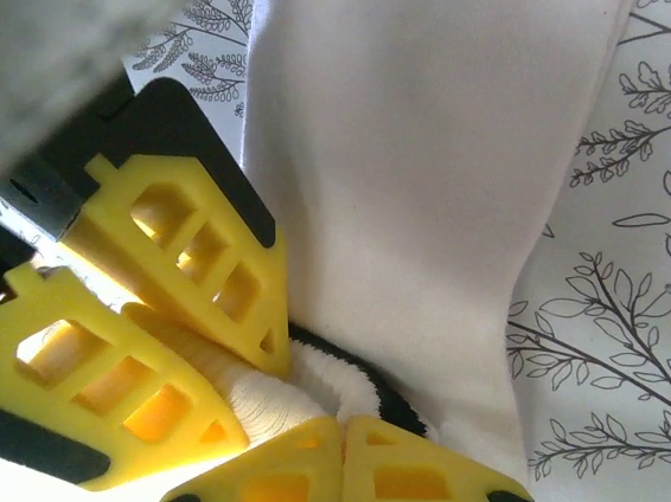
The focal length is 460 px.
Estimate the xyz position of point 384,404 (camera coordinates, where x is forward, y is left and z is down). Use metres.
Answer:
(0.104, -0.011, 0.035)

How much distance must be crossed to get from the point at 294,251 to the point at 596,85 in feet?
0.252

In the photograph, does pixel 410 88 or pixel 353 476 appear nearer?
pixel 353 476

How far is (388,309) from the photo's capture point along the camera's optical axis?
112 mm

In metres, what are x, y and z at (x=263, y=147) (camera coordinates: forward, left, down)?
(0.124, 0.019, -0.027)

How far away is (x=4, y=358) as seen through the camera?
64 mm

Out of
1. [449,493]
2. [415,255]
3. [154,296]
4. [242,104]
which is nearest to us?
[449,493]

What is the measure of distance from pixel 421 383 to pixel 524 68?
74mm

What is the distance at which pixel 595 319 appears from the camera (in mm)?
97

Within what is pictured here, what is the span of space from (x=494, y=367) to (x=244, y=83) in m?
0.099

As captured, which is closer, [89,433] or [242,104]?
[89,433]

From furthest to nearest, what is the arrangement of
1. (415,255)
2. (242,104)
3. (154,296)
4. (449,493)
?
1. (242,104)
2. (415,255)
3. (154,296)
4. (449,493)

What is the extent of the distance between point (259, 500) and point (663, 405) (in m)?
0.082

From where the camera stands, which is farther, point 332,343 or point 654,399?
point 332,343

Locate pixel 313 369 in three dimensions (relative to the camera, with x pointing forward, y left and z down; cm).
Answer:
(11.1, 0.5, 2.9)

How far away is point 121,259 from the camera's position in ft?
0.260

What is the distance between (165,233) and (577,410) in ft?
0.308

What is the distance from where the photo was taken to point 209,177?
8.7cm

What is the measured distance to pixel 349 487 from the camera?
0.063 metres

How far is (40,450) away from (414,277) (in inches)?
3.12

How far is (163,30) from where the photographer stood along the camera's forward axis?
14.1 cm

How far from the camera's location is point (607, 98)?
0.302 ft

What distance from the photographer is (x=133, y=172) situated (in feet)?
0.249
